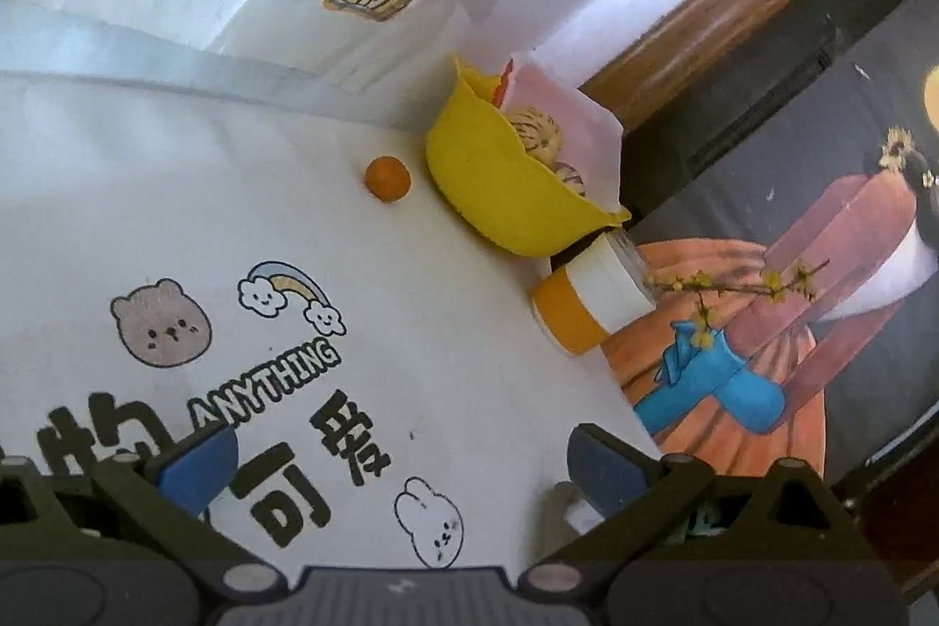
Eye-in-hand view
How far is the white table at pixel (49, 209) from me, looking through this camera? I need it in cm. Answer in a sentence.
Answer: In camera coordinates, the white table at pixel (49, 209) has a depth of 14.7 centimeters.
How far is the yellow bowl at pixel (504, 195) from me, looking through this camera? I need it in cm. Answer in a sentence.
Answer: In camera coordinates, the yellow bowl at pixel (504, 195) has a depth of 39.8 centimeters.
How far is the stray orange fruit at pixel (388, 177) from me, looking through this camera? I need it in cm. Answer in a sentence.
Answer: In camera coordinates, the stray orange fruit at pixel (388, 177) has a depth of 34.7 centimeters.
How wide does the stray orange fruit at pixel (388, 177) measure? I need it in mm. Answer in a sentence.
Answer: To fit around the stray orange fruit at pixel (388, 177), the fingers should spread 33 millimeters.
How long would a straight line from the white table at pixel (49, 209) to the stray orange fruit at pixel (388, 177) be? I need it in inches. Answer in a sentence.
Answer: The stray orange fruit at pixel (388, 177) lies at a distance from the white table at pixel (49, 209) of about 9.3 inches.
